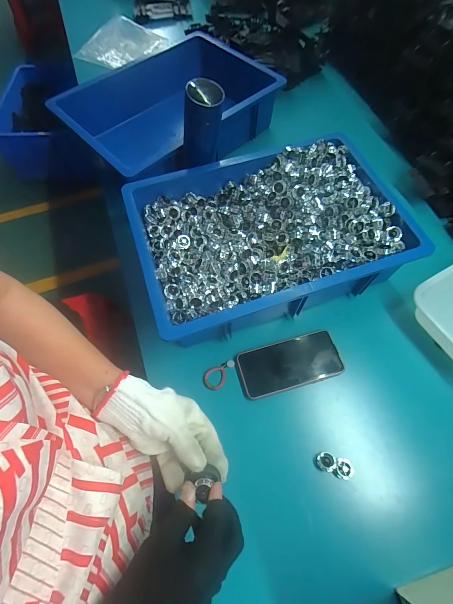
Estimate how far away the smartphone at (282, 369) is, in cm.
50.5
